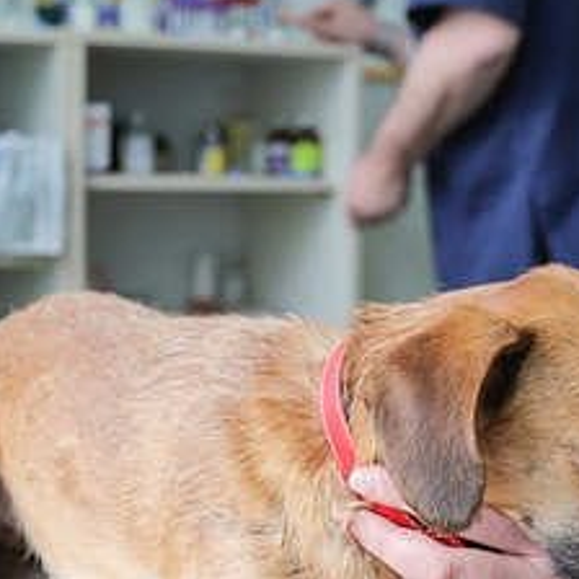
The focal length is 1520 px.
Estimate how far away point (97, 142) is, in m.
3.373
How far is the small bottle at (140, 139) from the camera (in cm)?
349.6
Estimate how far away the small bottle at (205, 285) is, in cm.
389.1
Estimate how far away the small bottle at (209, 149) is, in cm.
369.3
